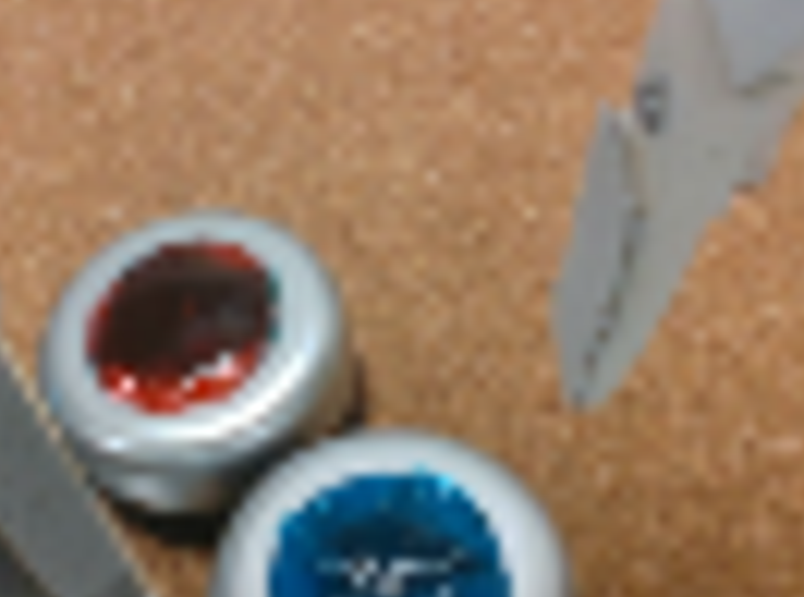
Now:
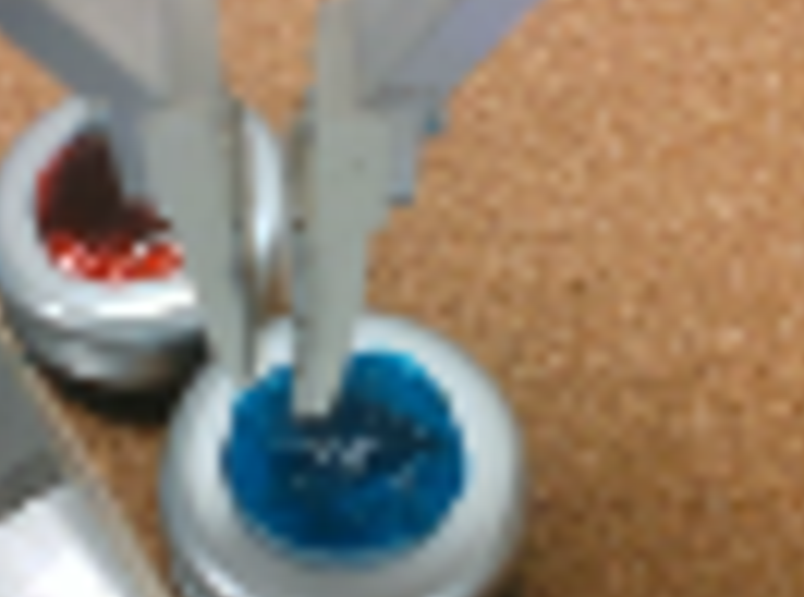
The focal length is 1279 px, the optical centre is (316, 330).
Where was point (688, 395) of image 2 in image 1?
[748, 505]
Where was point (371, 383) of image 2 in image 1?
[409, 505]
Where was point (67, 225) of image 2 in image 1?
[117, 359]
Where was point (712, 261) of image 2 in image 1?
[767, 367]
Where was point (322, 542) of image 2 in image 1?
out of view
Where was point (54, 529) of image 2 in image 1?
out of view
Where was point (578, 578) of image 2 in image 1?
out of view
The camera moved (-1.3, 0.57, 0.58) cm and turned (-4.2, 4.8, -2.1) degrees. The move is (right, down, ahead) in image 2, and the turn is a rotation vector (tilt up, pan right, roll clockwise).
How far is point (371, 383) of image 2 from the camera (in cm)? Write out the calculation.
In image 1: (409, 505)
Lens distortion: small
Corrected for the turn = (409, 505) rotated by (4.2, -4.8, 2.1) degrees = (297, 411)
Disparity in x = 297 − 371 = -74 px
Pixels from centre = 297 − 316 = -19 px
Depth = (focal length × move right − pixels from centre × move ahead) / disparity = (1279 × (-1.3) − (-19) × 0.58) / (-74) = (-1662.7 − (-11.02)) / (-74) = -1651.68 / (-74) = 22.3 cm
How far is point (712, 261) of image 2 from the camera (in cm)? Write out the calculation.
In image 1: (767, 367)
Lens distortion: small
Corrected for the turn = (767, 367) rotated by (4.2, -4.8, 2.1) degrees = (650, 288)
Disparity in x = 650 − 712 = -62 px
Pixels from centre = 650 − 316 = 334 px
Depth = (focal length × move right − pixels from centre × move ahead) / disparity = (1279 × (-1.3) − 334 × 0.58) / (-62) = (-1662.7 − 193.72) / (-62) = -1856.42 / (-62) = 29.9 cm
